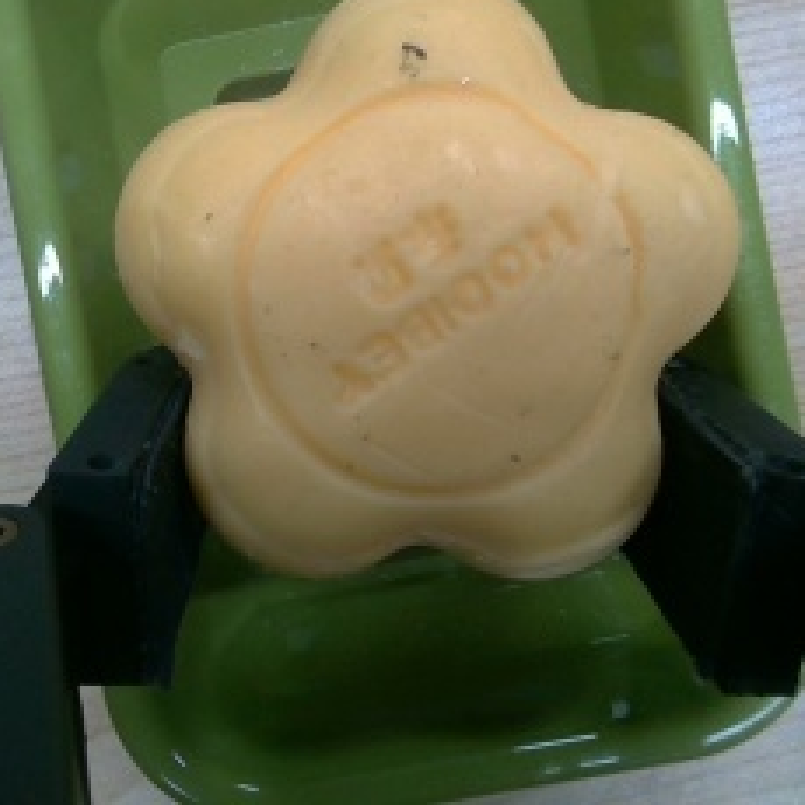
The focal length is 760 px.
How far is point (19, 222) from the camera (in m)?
0.096
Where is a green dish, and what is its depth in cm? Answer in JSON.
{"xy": [418, 680], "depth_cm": 11.4}
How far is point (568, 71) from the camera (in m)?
0.115
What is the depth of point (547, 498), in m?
0.066
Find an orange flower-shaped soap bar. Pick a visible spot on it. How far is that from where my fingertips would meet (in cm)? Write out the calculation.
Where the fingertips would meet: pixel (394, 435), depth ≈ 11.4 cm
Orange flower-shaped soap bar: pixel (428, 243), depth ≈ 5.9 cm
Forward = object depth - fingertip depth = 5.9 - 11.4 = -5.5 cm
Right of the fingertips ≈ -0.2 cm
Down from the fingertips ≈ -1.8 cm
Straight-line distance = sqrt(forward^2 + right^2 + down^2) = sqrt((-5.5)^2 + (-0.2)^2 + (-1.8)^2) = 5.8 cm
